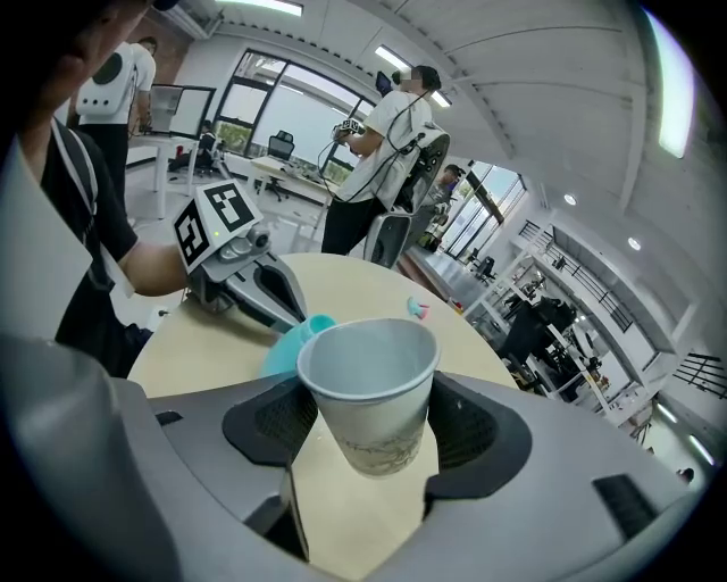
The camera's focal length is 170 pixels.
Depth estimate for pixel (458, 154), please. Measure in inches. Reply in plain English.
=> The camera sees pixel (458, 154) at a depth of 120.8in.
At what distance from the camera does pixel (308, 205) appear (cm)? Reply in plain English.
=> From where the picture was taken, pixel (308, 205) is about 330.2cm away.
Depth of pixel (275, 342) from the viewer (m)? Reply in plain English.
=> Seen from the camera, pixel (275, 342) lies at a depth of 0.215m.
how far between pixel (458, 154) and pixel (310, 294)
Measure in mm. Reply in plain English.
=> The distance from pixel (458, 154) to pixel (310, 294) is 4682mm.
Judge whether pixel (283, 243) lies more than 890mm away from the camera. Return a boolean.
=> true
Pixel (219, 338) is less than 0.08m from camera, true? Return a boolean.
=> false
